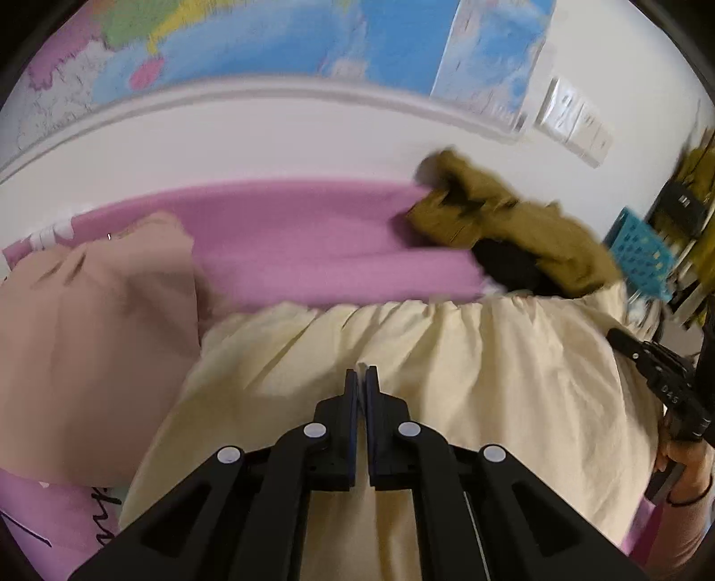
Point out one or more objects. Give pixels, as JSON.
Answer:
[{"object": "beige garment", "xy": [89, 349]}]

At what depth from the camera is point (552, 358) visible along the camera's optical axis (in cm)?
17.0

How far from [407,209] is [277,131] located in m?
0.18

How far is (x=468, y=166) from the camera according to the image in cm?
28.2

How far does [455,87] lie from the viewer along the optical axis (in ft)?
0.71

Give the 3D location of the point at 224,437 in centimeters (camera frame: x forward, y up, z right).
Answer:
(10.1, -5.8, -6.0)

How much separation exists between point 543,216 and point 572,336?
0.20 m

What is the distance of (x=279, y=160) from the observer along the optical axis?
0.821ft

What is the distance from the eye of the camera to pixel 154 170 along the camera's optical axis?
199 mm

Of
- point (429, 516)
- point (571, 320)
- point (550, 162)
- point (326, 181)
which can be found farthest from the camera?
point (550, 162)

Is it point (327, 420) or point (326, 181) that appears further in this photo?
point (326, 181)

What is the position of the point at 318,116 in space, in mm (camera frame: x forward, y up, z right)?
(222, 187, -39)

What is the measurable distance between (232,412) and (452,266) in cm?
26.7

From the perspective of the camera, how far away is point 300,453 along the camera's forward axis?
6.6 centimetres

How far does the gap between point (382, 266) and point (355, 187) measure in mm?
102

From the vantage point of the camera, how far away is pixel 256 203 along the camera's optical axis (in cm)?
26.3

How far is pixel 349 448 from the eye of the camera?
2.88 inches

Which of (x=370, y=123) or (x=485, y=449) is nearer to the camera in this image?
(x=485, y=449)
